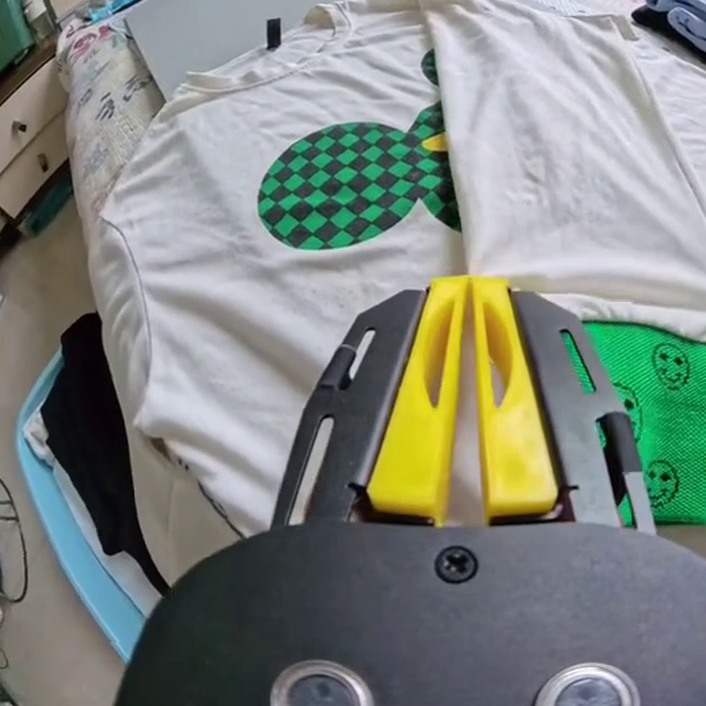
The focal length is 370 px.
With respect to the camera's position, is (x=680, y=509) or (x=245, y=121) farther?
(x=245, y=121)

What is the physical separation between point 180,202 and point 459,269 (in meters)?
0.35

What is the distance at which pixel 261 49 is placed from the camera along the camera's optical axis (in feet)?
1.70

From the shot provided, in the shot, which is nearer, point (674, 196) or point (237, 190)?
point (674, 196)

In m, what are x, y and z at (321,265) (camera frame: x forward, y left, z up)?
(0.342, 0.031, 0.079)

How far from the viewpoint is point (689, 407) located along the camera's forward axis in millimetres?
196

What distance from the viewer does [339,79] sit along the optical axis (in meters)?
0.44

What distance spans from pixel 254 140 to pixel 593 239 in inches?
16.38

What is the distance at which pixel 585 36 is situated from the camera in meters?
0.35

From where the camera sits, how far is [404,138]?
370 millimetres

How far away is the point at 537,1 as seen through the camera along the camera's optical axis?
446mm

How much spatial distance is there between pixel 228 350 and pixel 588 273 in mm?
322

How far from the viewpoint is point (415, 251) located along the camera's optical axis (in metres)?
0.32

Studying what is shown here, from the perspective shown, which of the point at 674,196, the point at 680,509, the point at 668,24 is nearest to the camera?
the point at 680,509

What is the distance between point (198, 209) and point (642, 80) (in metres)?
0.62

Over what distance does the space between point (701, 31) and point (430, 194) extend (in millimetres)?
688

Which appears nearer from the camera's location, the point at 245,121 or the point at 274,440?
the point at 274,440

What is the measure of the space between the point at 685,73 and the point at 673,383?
53.8cm

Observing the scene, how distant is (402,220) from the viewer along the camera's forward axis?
0.33 metres

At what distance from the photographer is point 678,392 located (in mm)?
201

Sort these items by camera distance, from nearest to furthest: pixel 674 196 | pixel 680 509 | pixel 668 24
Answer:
pixel 680 509
pixel 674 196
pixel 668 24

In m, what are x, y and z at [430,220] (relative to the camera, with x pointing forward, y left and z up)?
(0.325, -0.068, 0.122)

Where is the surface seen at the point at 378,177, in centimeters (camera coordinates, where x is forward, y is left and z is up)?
(35.9, -2.0, 17.9)
